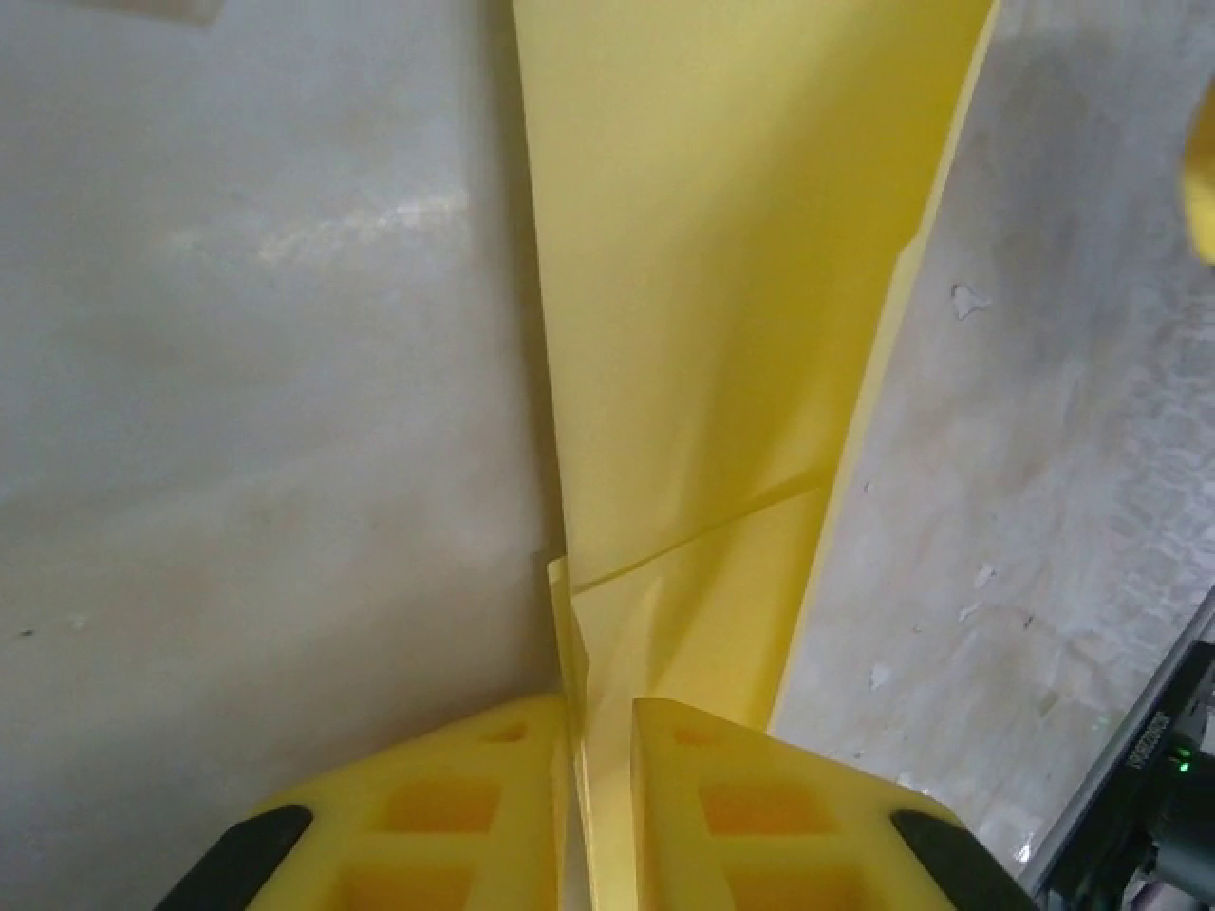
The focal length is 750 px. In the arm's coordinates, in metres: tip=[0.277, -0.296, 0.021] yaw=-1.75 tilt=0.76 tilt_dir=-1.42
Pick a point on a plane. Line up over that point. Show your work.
Plane: at (722, 285)
Going straight down, the gripper lands at: (584, 723)
Error right in the picture ~ 0.021 m
Error up in the picture ~ 0.056 m
Picture right, in the arm's axes = (cos(yaw), sin(yaw)) = (cos(-1.75), sin(-1.75)) = (-0.178, -0.984)
Picture up, in the arm's axes = (-sin(yaw), cos(yaw)) = (0.984, -0.178)
Move = error right * picture right + error up * picture up = 0.021 * (-0.178, -0.984) + 0.056 * (0.984, -0.178) = (0.051, -0.031) m
Target = tip + move = (0.277, -0.296) + (0.051, -0.031) = (0.328, -0.327) m
Distance to move = sqrt(0.051**2 + (-0.031)**2) = 0.060 m
Lined up already (within 0.02 m)? 0.060 >= 0.02, so no
